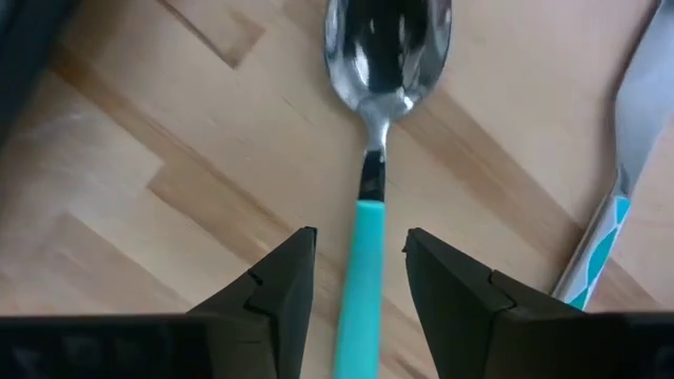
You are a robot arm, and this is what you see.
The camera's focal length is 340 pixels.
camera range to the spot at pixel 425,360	15.3 centimetres
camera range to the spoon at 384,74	11.6 centimetres
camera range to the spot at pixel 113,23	11.6 centimetres
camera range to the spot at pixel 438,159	12.9 centimetres
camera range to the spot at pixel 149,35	11.8 centimetres
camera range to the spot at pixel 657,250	13.4 centimetres
